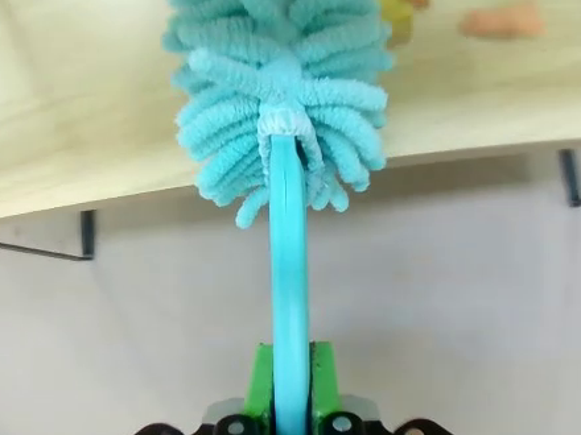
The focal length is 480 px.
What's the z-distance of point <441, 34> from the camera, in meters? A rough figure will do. 0.19 meters.
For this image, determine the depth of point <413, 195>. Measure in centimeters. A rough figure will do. 34 centimeters.
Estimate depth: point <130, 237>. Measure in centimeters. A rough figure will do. 38 centimeters.
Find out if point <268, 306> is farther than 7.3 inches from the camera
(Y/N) Y.
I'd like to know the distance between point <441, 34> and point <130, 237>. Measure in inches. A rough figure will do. 11 inches.
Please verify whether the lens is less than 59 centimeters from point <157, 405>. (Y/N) Y.
